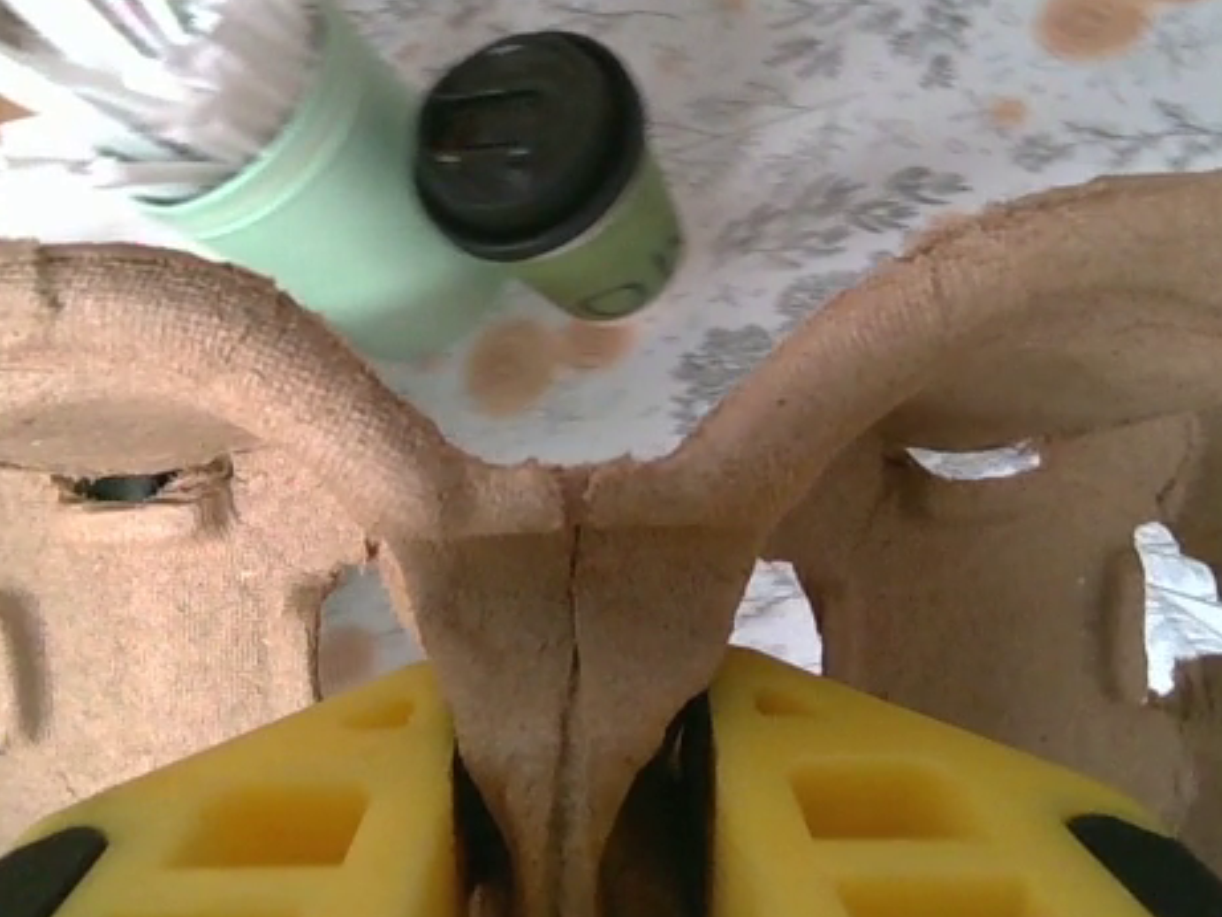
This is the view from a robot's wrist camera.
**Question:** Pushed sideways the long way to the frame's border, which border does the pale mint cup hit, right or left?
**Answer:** right

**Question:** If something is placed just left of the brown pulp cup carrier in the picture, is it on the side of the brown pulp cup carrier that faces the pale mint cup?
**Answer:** yes

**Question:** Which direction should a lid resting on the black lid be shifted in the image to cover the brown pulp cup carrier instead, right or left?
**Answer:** right

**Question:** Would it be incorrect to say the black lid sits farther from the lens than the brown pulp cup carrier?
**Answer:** no

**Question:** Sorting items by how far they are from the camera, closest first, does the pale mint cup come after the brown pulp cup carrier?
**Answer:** yes

